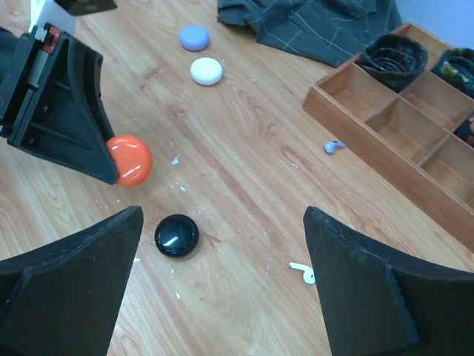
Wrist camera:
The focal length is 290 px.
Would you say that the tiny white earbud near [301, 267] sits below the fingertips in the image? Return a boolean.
true
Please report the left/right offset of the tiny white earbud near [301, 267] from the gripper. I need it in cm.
right by 8.2 cm
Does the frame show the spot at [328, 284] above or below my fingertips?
below
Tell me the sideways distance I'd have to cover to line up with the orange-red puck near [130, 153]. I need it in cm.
left by 8.9 cm
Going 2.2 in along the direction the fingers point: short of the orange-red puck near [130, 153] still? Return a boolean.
true
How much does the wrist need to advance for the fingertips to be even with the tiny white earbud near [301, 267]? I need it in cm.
5.0 cm
